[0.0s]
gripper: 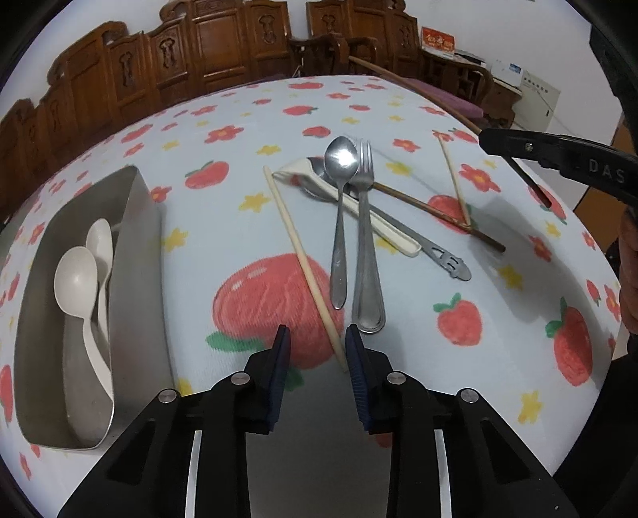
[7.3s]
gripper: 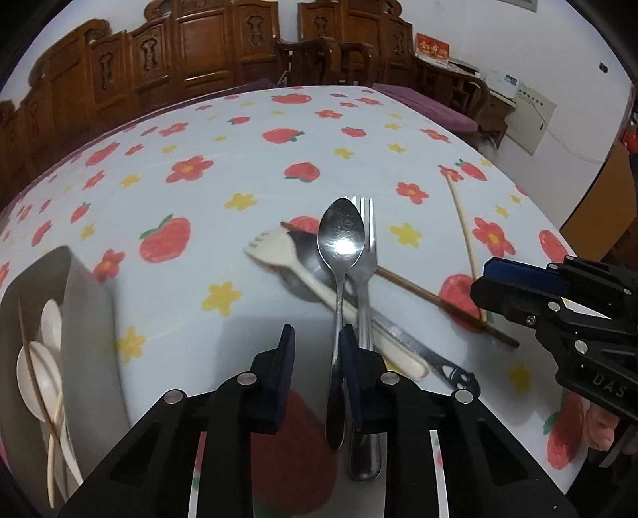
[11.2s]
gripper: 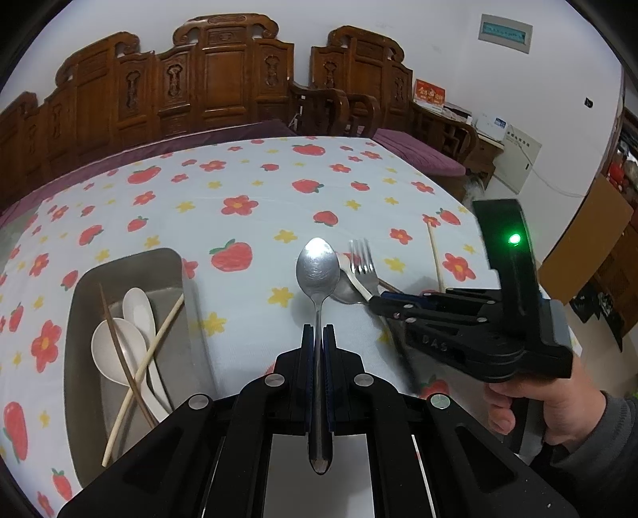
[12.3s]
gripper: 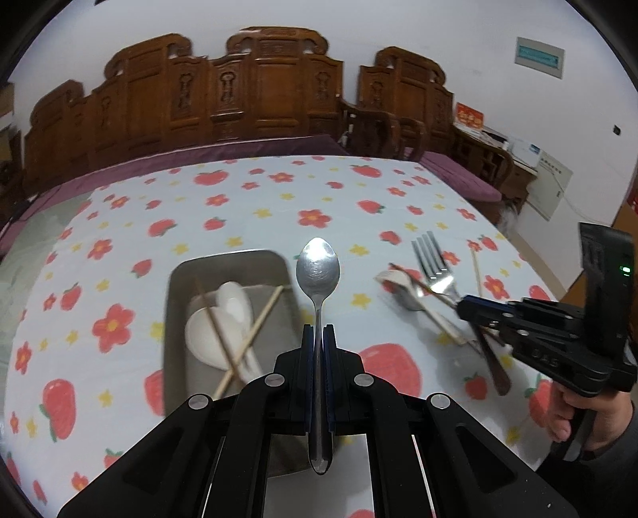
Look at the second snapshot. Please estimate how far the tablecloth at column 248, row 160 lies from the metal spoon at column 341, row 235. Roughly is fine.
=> 17 cm or so.
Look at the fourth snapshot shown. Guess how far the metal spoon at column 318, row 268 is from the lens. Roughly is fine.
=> Around 16 cm.
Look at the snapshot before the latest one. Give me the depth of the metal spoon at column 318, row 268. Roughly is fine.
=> Around 16 cm.
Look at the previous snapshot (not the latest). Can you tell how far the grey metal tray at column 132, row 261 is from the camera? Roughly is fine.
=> 18 cm or so.
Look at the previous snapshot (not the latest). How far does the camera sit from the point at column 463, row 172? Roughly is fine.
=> 100 cm from the camera.
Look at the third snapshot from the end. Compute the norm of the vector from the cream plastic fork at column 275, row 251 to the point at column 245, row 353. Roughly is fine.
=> 6 cm or so.
